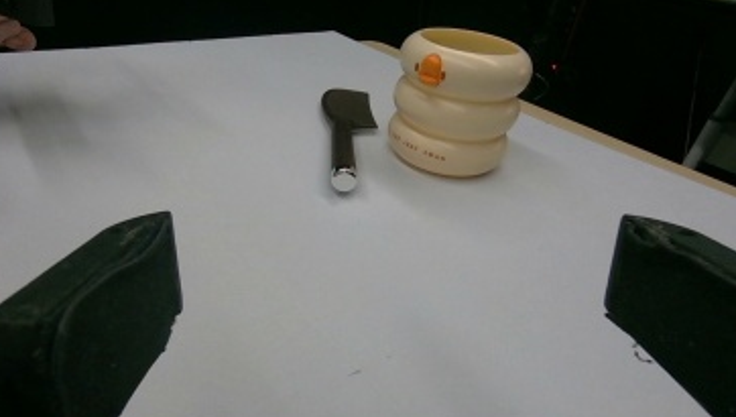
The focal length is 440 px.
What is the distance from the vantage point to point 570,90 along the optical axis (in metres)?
1.78

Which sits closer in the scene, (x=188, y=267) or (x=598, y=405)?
(x=598, y=405)

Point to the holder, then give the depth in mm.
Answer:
[458, 100], 320 mm

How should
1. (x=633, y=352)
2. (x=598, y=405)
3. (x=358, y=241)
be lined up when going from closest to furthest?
1. (x=598, y=405)
2. (x=633, y=352)
3. (x=358, y=241)

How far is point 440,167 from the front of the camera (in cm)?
34.7

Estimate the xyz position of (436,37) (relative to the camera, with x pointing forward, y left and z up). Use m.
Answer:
(0.353, -0.055, 0.137)

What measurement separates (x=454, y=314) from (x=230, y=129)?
0.858ft

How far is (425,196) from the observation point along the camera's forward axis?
332 millimetres

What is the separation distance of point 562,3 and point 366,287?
1.82 m

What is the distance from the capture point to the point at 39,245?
241 millimetres

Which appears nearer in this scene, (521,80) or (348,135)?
(521,80)

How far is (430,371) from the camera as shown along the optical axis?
20.4 centimetres

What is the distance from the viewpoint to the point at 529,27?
1.80 metres

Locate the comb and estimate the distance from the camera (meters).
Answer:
(344,135), 0.373 meters

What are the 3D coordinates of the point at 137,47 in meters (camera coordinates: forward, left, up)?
(0.554, 0.297, 0.207)

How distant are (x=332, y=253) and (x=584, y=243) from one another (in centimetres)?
17.3

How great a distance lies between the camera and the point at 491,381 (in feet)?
0.67

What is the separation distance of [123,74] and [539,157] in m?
0.44

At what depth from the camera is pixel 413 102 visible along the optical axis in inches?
13.19
